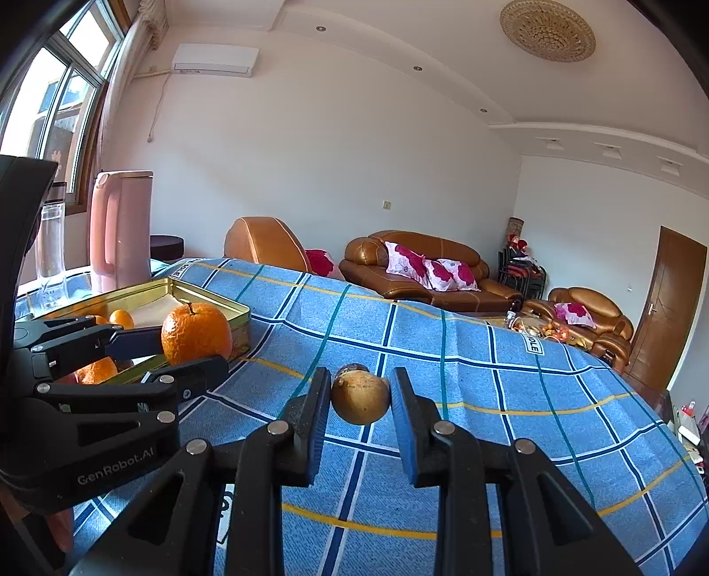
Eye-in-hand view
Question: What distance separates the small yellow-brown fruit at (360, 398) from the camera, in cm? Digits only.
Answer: 11.1

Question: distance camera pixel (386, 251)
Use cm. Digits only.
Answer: 258.7

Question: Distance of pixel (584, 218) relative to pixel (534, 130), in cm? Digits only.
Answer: 146.7

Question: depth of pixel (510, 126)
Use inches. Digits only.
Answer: 111.6

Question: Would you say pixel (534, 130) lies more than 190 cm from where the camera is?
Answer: Yes.

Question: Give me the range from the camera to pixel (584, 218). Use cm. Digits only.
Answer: 281.3

